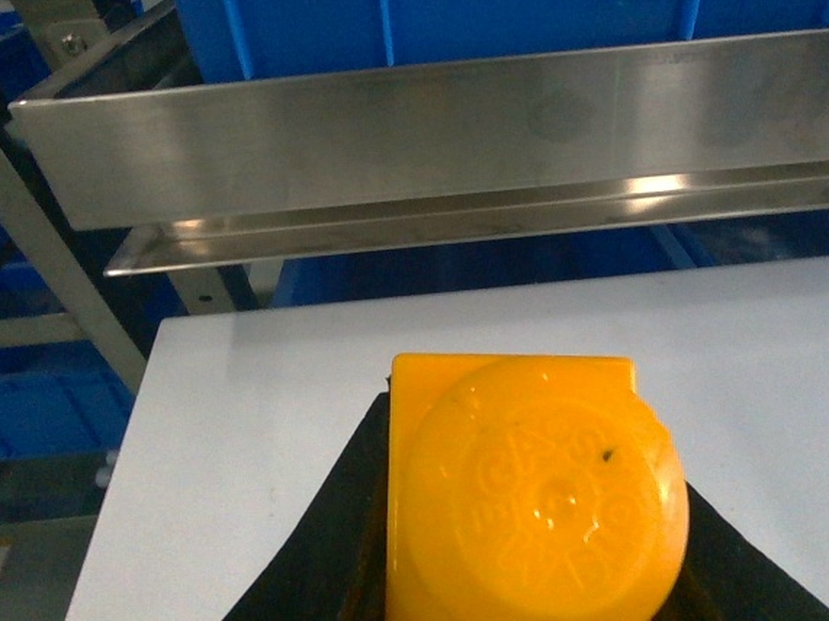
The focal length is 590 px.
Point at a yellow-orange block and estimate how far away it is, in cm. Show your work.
Position in the image: (535, 489)
Endpoints: (391, 488), (685, 488)
Size in pixels = 685 - 391 = 294 px
Physical size ≈ 3.3 cm
Distance from the camera = focal length · physical size / size in pixels = 590 · 3.3 / 294 = 6.6 cm
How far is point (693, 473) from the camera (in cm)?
30.9
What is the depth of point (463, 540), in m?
0.061
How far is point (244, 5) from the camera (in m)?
0.248
